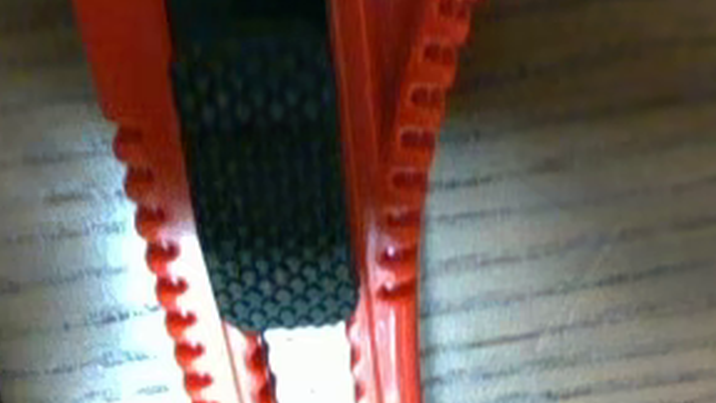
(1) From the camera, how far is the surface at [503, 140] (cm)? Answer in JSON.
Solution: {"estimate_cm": 8.2}
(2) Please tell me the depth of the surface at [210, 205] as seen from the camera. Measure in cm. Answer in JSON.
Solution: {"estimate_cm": 7.0}
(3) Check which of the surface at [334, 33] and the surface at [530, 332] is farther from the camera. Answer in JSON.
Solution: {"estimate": "surface at [530, 332]"}
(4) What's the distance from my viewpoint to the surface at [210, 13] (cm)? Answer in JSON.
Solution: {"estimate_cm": 6.3}
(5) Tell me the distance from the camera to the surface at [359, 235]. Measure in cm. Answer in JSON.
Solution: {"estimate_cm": 7.5}
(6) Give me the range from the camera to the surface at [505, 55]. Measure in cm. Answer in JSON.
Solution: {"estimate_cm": 7.8}
